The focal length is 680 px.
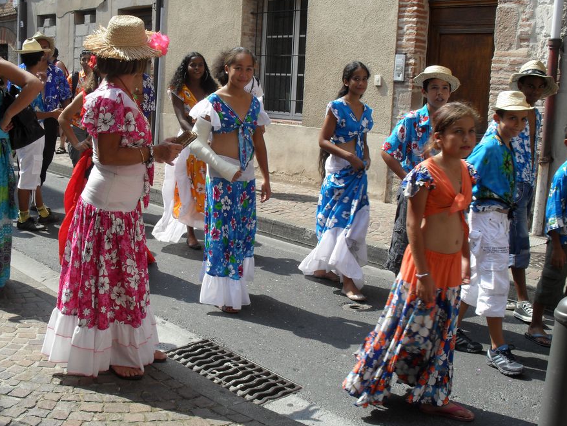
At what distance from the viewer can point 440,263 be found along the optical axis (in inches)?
139

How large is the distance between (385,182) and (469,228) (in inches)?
212

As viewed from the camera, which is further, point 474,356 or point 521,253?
point 521,253

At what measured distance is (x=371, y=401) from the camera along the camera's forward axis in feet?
11.6

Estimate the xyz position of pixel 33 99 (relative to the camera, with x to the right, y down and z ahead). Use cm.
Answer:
(-178, -81, 485)

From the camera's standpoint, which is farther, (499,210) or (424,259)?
(499,210)

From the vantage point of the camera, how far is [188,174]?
23.9ft

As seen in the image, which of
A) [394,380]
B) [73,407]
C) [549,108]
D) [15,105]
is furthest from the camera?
[549,108]

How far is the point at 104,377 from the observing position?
148 inches

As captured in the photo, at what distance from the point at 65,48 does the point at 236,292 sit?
14074 mm

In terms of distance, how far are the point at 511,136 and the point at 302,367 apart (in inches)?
79.6

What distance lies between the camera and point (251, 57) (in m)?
5.05

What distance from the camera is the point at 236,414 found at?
3.43m

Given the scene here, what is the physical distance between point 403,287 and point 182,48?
1094cm

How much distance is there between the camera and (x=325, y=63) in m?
10.8

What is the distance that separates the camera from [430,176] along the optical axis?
347 cm

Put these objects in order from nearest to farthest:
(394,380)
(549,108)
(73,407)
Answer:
(73,407), (394,380), (549,108)

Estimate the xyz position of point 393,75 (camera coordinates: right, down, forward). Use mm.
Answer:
(1562, -1943, 9679)

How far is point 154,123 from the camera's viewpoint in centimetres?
1435

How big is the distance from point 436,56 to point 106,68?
6860 millimetres

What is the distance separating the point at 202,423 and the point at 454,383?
65.1 inches

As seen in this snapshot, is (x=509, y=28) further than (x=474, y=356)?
Yes

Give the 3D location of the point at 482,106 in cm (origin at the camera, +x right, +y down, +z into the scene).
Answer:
(262, -140, 900)
